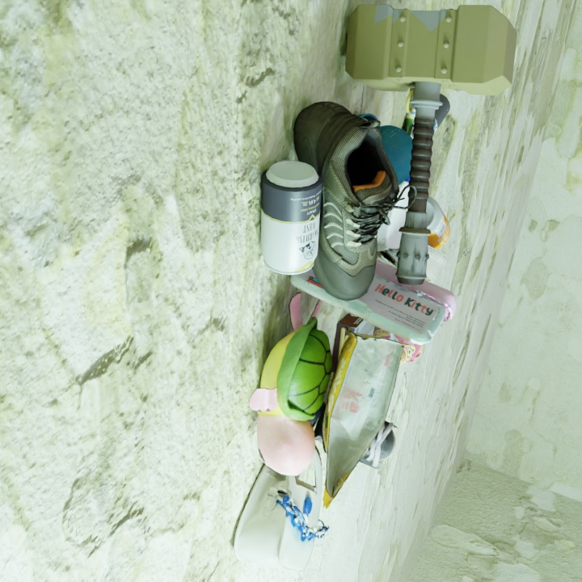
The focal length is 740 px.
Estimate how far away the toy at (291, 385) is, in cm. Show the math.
Opposite edges: (299, 296), (265, 465)
Actual span across the line of sight ≈ 22.4 cm
Span in pixels = √((299 − 265)² + (465 − 296)²) = 172 px
Distance = focal length × actual span ÷ span in pixels = 740 × 22.4 ÷ 172 = 96.4 cm
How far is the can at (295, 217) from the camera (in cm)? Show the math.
Opposite edges: (290, 160), (290, 275)
Actual span across the line of sight ≈ 12.7 cm
Span in pixels = 275 − 160 = 115 px
Distance = focal length × actual span ÷ span in pixels = 740 × 12.7 ÷ 115 = 81.7 cm
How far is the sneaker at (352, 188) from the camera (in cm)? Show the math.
Opposite edges: (329, 102), (360, 297)
Actual span across the line of sight ≈ 22.6 cm
Span in pixels = √((360 − 329)² + (297 − 102)²) = 197 px
Distance = focal length × actual span ÷ span in pixels = 740 × 22.6 ÷ 197 = 84.9 cm
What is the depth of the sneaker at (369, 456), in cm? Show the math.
Opposite edges: (314, 429), (395, 444)
Actual span across the line of sight ≈ 12.7 cm
Span in pixels = √((395 − 314)² + (444 − 429)²) = 82 px
Distance = focal length × actual span ÷ span in pixels = 740 × 12.7 ÷ 82 = 114.6 cm
